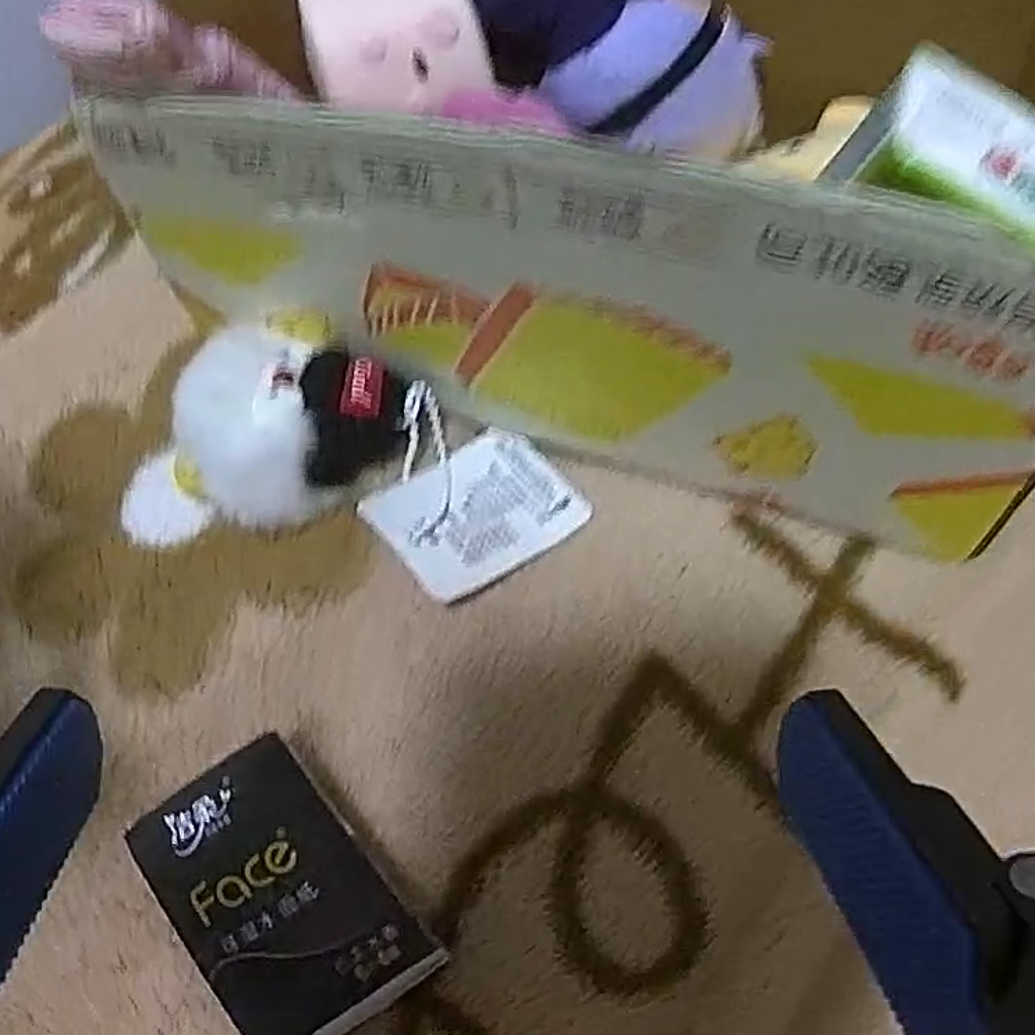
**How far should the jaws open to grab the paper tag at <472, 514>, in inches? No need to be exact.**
2 in

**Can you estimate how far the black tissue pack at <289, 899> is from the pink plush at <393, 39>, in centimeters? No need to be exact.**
23 cm

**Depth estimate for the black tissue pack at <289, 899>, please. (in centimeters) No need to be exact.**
16 cm

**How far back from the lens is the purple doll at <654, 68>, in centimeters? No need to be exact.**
23 cm

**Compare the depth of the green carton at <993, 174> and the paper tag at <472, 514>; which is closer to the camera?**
the green carton

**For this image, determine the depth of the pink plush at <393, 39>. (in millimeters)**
236 mm

